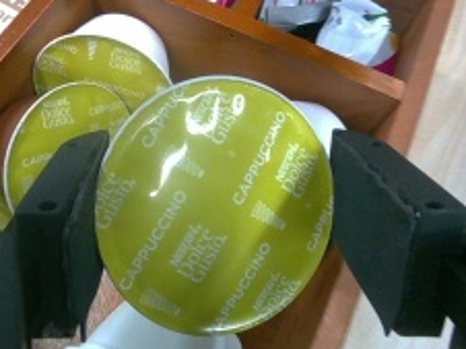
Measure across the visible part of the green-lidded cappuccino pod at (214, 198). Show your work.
Real size ≈ 5.0 cm
Edge pixels: (214, 77), (214, 333)
Apparent size = 333 - 77 = 256 px
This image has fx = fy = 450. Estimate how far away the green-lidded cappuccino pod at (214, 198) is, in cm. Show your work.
Distance from the camera = focal length * real size / apparent size = 450 * 5.0 / 256 = 8.8 cm
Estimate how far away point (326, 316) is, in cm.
11.3
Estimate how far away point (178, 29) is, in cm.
16.6
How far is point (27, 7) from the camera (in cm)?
15.5
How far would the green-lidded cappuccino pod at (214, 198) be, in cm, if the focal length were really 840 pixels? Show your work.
Distance from the camera = focal length * real size / apparent size = 840 * 5.0 / 256 = 16.4 cm
